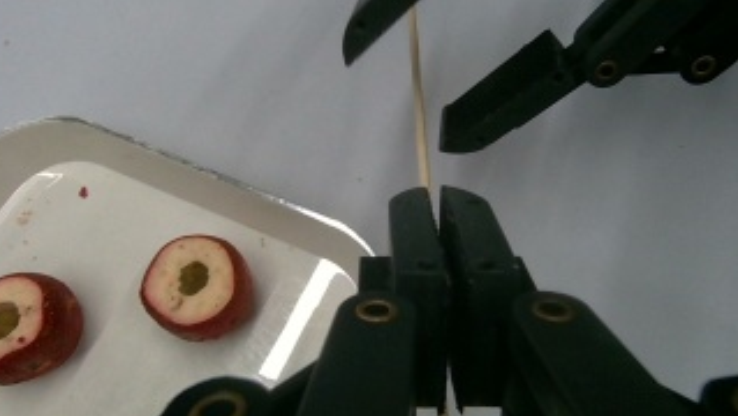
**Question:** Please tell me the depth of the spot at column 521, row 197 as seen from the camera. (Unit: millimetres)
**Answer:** ~178 millimetres

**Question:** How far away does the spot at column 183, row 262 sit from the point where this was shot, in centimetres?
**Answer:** ~15 centimetres

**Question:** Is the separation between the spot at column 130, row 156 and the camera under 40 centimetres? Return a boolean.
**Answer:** true

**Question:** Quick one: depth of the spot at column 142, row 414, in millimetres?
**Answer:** ~149 millimetres

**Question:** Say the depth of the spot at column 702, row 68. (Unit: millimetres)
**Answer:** ~126 millimetres

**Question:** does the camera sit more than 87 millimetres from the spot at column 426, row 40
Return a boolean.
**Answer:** true

